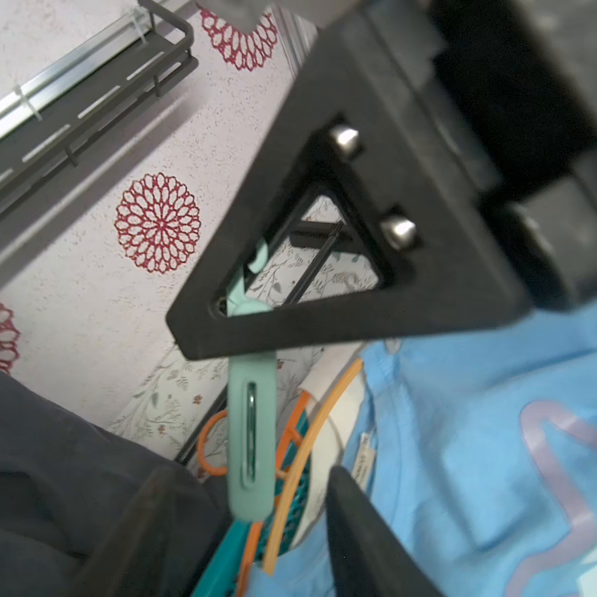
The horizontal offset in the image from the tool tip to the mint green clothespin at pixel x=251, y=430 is 2mm left.
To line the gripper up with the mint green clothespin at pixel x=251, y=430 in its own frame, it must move 22mm up.
